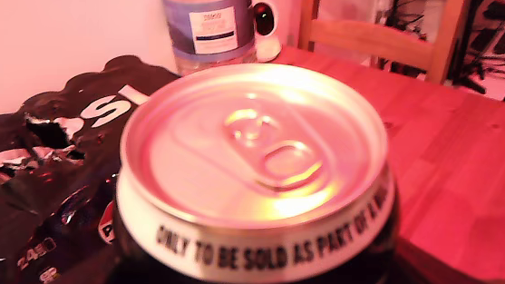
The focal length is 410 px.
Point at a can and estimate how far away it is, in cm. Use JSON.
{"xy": [257, 214], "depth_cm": 6.9}
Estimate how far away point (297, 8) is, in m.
1.037
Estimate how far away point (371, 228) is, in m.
0.075
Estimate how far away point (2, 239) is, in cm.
36.3
